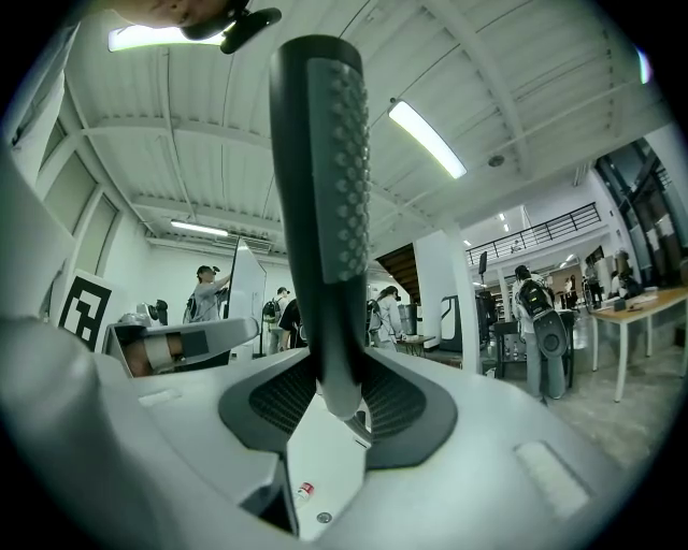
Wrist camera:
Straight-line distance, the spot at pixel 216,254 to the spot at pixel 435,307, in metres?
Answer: 5.028 metres
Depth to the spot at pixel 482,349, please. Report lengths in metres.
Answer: 2.120 metres
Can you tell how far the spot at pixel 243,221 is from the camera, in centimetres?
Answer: 262.9 centimetres
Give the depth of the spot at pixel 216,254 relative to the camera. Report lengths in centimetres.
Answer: 333.1 centimetres
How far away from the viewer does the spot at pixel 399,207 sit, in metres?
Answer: 2.340 metres
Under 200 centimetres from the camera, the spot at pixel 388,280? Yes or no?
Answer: no
